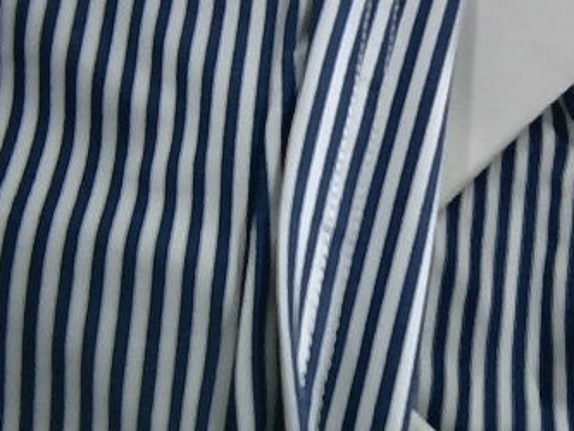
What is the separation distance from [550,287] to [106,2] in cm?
12.1

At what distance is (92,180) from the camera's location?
0.181 meters

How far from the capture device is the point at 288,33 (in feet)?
0.616

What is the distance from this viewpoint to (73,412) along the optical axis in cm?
16.7

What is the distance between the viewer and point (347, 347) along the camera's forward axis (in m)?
0.164

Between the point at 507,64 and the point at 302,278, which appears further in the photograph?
the point at 507,64

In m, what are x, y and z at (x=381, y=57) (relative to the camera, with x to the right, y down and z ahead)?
(0.021, -0.035, 0.181)

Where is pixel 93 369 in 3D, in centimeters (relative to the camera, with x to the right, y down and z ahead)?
(-4.0, 3.2, 16.8)

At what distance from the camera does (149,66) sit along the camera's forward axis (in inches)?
7.40

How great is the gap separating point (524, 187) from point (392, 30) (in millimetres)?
48

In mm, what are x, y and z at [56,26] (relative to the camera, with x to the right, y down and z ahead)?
(-51, -42, 187)

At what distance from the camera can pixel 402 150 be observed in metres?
0.176

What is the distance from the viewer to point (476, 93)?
0.186 metres

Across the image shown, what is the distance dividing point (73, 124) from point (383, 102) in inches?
2.73

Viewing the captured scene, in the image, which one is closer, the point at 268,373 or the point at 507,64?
the point at 268,373

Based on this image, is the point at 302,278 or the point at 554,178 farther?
the point at 554,178

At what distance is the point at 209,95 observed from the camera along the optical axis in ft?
0.603

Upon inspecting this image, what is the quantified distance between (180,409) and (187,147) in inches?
2.27

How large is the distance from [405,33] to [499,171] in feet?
0.127

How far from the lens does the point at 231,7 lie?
193 millimetres

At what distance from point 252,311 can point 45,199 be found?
51mm
